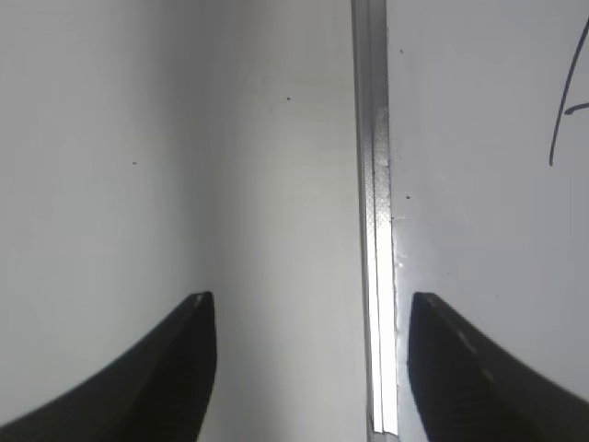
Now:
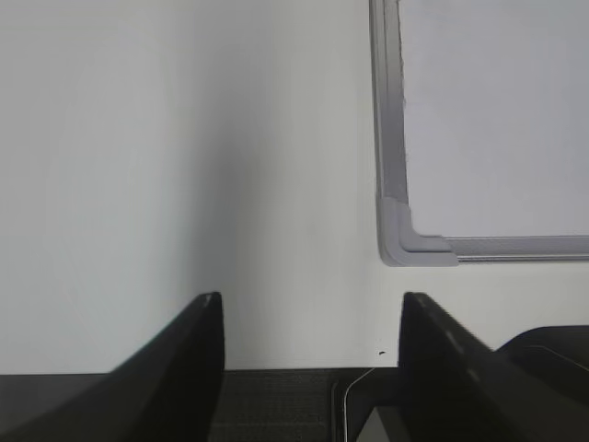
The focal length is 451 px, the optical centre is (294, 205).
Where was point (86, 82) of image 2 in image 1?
[35, 327]
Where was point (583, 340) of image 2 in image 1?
out of view
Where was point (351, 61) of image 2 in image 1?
[324, 302]
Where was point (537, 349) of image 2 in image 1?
out of view
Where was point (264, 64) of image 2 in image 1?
[228, 305]
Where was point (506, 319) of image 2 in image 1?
out of view
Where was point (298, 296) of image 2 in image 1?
out of view
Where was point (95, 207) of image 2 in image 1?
out of view
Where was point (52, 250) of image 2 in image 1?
out of view
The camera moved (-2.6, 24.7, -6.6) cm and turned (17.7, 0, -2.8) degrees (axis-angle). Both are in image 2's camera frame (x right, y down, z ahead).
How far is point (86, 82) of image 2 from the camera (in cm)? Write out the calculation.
Match in image 1: (35, 327)
Lens distortion: small
Without the rotation = (35, 327) rotated by (-17.7, 0, 2.8) degrees = (-12, 480)
Parallax in y = 480 - 82 = 398 px
Pixels from centre = 480 - 205 = 275 px
Depth = (focal length * move down - pixels from centre * move ahead) / parallax = (451 * 24.7 - 275 * (-6.6)) / 398 = (11139.7 - (-1815)) / 398 = 12954.7 / 398 = 32.5 cm
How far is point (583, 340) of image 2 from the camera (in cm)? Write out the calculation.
Match in image 1: out of view, so can't triangulate
Estimated depth: about 28.4 cm
